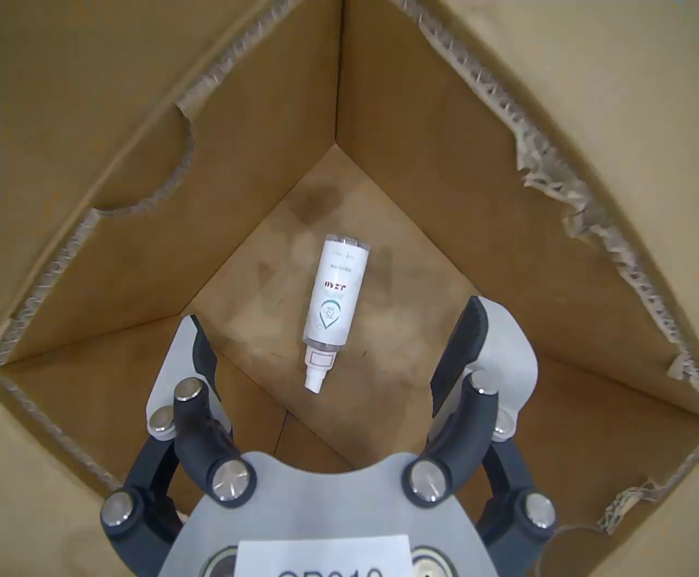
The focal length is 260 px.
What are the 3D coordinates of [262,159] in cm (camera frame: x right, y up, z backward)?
(-4.5, 8.5, -16.7)

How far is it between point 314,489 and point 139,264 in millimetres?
150

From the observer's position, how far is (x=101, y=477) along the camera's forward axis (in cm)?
12.1

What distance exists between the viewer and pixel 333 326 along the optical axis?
0.221 m

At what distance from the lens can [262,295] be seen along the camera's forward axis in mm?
257

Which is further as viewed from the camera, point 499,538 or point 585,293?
point 585,293

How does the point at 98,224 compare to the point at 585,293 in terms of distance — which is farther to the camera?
the point at 585,293

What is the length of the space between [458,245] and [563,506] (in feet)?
0.627

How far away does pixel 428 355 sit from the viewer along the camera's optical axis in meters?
0.267

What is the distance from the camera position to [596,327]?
159 millimetres

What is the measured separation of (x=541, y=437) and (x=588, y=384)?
0.057 meters

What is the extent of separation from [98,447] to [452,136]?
0.761 ft

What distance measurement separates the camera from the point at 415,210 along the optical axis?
0.738 ft

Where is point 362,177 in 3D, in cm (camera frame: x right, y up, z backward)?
(2.7, 10.8, -24.5)

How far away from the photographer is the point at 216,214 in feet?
0.576

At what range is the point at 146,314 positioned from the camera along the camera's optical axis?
0.206 m

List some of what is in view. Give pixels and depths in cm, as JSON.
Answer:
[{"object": "white spray bottle", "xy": [336, 290], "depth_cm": 21.8}]

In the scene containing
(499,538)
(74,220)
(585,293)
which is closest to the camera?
(499,538)
